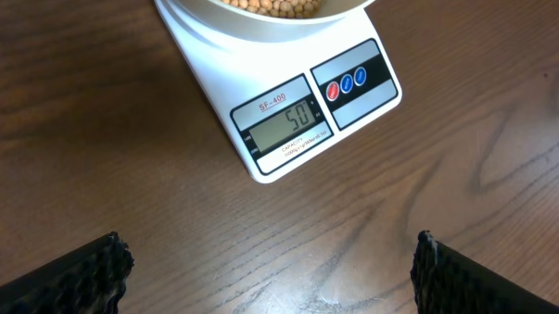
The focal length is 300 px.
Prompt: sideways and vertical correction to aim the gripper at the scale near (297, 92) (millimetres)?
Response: 18 millimeters right, then 10 millimeters up

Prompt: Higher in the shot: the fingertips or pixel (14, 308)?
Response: the fingertips

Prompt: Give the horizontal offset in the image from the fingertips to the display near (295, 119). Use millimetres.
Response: 17 millimeters right

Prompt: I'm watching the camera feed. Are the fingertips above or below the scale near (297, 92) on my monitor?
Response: below

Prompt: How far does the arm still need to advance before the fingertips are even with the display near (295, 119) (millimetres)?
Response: about 147 millimeters

